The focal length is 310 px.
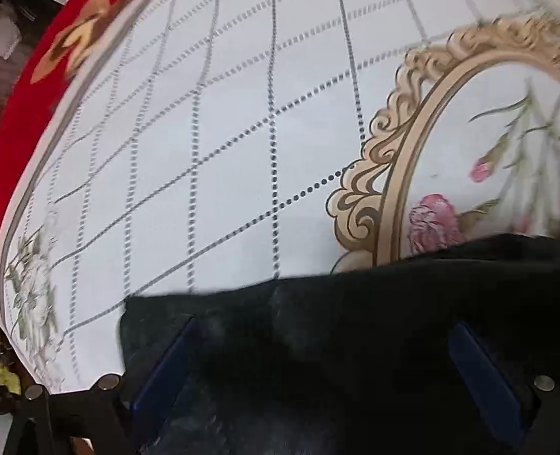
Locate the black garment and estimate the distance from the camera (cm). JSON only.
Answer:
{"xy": [421, 340], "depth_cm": 11.6}

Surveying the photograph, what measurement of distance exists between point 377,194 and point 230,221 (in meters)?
0.089

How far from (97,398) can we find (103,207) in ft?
0.639

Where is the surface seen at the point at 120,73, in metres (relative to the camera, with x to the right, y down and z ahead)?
(-0.161, -0.148, 0.246)

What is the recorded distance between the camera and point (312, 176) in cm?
17.7

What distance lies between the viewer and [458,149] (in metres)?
0.153

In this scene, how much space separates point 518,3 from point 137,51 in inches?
14.02

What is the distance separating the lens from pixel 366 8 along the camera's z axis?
0.620ft

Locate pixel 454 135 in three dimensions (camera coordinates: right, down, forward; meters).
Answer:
(0.101, -0.055, 0.155)

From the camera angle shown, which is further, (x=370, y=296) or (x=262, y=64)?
(x=262, y=64)

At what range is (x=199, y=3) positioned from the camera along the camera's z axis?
23.6cm

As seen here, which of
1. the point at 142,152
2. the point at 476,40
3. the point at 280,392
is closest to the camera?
the point at 280,392

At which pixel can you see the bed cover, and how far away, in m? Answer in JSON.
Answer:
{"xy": [245, 139], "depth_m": 0.196}

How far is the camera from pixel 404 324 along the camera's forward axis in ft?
0.399

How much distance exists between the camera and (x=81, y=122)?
250 millimetres

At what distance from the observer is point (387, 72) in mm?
174

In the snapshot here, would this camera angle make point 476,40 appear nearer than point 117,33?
Yes

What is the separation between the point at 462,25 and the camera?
0.536 feet

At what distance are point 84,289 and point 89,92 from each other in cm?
19.8
